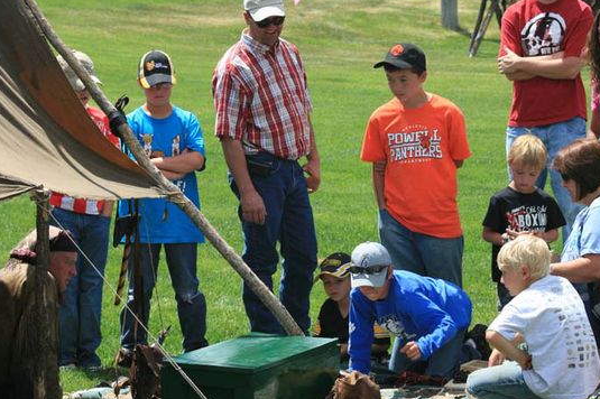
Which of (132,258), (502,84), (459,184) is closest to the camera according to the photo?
(132,258)

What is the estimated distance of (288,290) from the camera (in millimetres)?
15052

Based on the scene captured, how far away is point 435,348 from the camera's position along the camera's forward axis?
42.5 ft

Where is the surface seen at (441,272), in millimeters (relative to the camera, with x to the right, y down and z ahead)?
(934, 486, 14706)

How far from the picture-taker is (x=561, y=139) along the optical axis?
1540 cm

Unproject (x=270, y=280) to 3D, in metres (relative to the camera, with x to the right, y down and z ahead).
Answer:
(-0.20, 0.55, 15.09)

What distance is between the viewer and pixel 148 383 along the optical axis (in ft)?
41.6

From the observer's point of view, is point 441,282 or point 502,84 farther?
point 502,84

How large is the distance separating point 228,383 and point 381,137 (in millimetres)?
4519

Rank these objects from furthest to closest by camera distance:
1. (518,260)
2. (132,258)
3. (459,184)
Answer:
(459,184) > (132,258) > (518,260)

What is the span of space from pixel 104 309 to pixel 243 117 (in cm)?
406

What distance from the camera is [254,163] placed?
14466 mm

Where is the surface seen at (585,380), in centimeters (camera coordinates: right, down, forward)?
(148, 94, 1154)

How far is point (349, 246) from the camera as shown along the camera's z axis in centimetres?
2242

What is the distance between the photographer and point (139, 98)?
140 feet

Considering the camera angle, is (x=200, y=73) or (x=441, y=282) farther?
(x=200, y=73)

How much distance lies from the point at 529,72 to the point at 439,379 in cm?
284

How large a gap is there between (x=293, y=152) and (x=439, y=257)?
1180 mm

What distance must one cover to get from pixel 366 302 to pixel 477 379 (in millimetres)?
1548

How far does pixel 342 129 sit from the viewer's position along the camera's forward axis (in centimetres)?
3843

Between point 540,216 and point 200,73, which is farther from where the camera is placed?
point 200,73

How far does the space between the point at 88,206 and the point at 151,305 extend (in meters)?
3.40

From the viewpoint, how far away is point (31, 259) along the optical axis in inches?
511
